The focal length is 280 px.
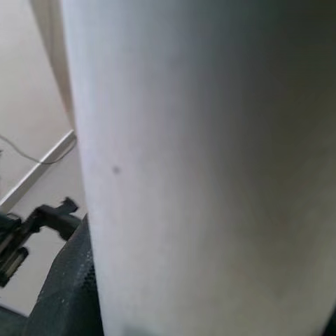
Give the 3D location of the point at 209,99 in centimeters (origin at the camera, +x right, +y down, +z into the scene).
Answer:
(0.6, -1.1, 4.3)

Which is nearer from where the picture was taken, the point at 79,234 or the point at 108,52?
the point at 108,52

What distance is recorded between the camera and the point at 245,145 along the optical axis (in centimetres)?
4.5

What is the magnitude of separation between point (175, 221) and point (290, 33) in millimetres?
34

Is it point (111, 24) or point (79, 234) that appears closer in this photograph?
point (111, 24)

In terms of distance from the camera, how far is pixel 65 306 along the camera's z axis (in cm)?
5.6

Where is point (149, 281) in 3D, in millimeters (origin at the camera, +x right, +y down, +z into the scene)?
(-4, 23, 57)

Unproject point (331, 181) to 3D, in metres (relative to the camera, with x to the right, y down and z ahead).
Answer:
(0.027, 0.002, 0.049)

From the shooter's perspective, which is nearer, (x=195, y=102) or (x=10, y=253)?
(x=195, y=102)

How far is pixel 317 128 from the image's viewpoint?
0.04 metres

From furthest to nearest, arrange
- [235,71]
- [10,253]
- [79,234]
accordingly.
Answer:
1. [10,253]
2. [79,234]
3. [235,71]

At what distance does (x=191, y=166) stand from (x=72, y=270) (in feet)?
0.12

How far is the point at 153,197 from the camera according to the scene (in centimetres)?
5.0

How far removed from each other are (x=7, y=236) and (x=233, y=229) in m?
0.18

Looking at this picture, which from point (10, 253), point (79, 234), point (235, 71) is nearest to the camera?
point (235, 71)

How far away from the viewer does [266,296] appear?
57mm

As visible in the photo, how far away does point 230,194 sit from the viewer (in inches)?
1.91

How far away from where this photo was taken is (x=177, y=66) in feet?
0.14

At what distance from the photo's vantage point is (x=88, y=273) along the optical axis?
0.200 ft

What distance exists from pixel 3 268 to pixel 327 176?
208 mm

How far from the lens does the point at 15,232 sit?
0.19 metres

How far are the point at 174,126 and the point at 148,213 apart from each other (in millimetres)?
17
